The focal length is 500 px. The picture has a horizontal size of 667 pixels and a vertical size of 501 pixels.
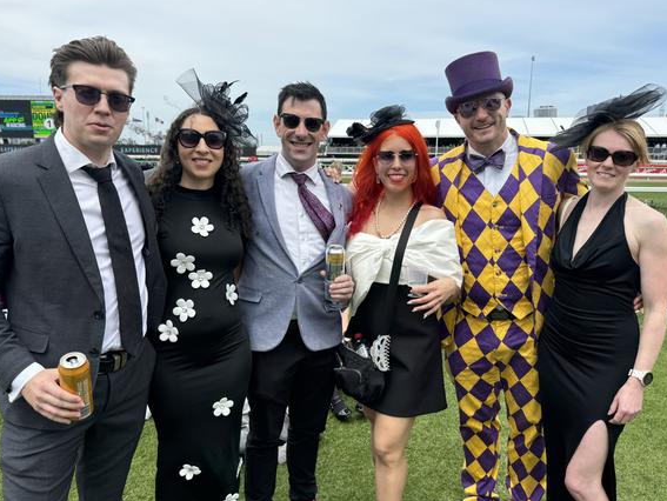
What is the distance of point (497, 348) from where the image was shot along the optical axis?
2649mm

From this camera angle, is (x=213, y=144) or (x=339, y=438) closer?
(x=213, y=144)

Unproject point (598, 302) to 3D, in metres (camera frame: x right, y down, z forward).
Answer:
(1.18, 0.23, 2.18)

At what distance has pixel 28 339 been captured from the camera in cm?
176

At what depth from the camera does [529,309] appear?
2628mm

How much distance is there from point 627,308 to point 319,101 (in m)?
1.81

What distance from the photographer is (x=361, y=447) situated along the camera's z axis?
12.8 ft

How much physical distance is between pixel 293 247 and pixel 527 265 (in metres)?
1.24

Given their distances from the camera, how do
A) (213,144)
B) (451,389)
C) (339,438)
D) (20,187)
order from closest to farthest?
(20,187) < (213,144) < (339,438) < (451,389)

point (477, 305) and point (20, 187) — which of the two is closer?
point (20, 187)

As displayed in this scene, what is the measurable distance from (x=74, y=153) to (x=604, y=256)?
221cm

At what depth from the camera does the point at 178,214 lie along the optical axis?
7.78 ft

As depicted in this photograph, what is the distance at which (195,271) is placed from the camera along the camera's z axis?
2.34 m

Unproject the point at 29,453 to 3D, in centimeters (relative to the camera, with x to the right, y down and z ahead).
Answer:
(-110, 73, 178)

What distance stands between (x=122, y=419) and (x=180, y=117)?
4.63 feet

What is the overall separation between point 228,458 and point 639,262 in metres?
2.17

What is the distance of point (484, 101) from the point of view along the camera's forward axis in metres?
2.67

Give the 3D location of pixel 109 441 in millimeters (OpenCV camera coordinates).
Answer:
(-928, 795, 2047)

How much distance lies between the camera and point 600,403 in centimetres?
216

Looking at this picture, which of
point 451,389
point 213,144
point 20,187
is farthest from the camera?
point 451,389

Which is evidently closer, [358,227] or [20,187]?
[20,187]

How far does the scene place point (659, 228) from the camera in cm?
205

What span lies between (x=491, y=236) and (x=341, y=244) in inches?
31.3
